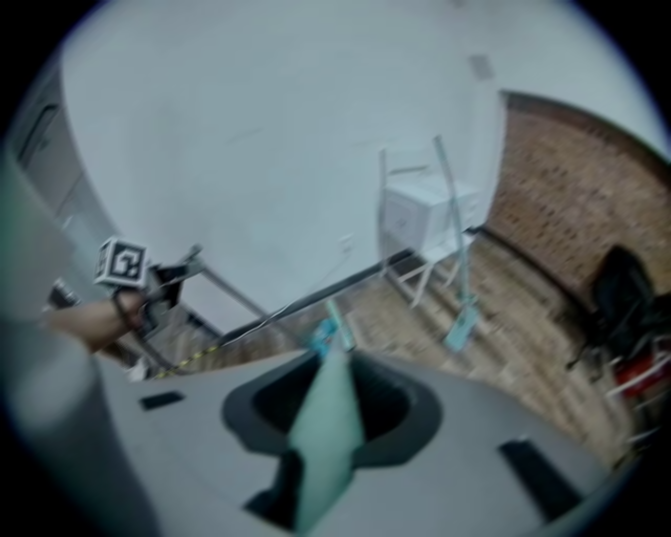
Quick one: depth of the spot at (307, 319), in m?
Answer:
1.046 meters
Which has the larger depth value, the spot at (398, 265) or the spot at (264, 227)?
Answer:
the spot at (398, 265)
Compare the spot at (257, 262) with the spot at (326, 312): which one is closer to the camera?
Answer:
the spot at (257, 262)
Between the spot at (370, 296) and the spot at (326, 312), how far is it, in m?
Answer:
0.328 meters
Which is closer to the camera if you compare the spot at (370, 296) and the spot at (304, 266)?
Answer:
the spot at (304, 266)
